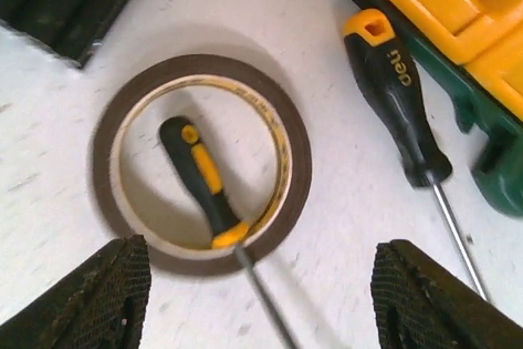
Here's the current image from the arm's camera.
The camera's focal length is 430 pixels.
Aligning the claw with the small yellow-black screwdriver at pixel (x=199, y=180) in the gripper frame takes 2.9 cm left and 3.6 cm down.
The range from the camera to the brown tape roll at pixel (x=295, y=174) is 20.0 cm.
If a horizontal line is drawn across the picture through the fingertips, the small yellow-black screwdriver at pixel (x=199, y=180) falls above it.
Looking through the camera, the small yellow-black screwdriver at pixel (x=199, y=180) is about 18.8 cm away.
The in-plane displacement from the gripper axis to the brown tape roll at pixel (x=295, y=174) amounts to 1.3 cm right and 4.1 cm down.
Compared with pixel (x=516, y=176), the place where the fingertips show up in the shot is lower.
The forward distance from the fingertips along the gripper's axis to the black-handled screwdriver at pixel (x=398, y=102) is 12.4 cm.
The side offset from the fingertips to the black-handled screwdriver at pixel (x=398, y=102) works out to 6.5 cm right.
